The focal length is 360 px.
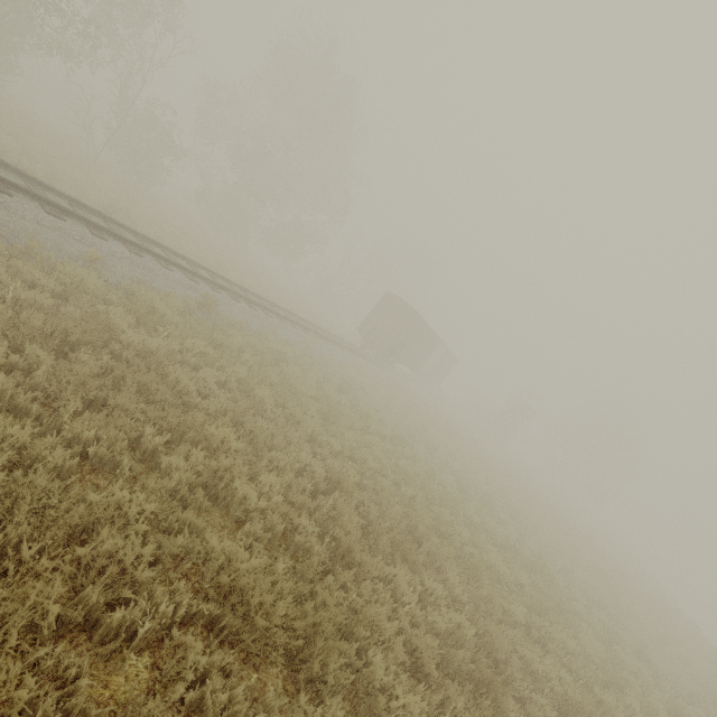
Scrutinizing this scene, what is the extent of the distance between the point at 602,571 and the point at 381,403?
44.0ft

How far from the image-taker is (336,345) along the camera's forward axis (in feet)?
71.3

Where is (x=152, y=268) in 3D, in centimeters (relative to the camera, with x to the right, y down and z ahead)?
(-598, -262, 1042)

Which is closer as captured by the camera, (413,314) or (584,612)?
(584,612)

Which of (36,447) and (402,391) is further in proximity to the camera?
(402,391)

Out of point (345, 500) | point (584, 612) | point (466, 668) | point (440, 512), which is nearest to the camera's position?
point (466, 668)

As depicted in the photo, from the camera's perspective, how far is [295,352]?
1444cm

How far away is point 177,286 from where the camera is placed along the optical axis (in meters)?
10.9

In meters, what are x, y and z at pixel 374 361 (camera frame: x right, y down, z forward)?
(1.23, 0.21, 27.09)

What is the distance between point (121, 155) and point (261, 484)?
92.5 feet

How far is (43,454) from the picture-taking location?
12.2 feet

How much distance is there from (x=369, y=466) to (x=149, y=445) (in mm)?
5688

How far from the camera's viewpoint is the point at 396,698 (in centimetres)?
413

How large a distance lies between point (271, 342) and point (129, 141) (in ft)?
70.0

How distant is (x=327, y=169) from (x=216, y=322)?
89.9 feet

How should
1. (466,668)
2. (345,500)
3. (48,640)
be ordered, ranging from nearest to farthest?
1. (48,640)
2. (466,668)
3. (345,500)

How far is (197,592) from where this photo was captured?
3.87 m

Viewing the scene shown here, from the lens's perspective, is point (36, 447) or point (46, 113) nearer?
point (36, 447)

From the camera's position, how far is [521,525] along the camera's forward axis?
590 inches

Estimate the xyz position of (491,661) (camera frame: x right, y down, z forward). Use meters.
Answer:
(2.14, 4.88, 5.77)

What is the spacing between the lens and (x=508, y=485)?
21.8 meters

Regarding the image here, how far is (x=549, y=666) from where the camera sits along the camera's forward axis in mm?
6742

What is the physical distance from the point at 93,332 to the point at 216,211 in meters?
26.9
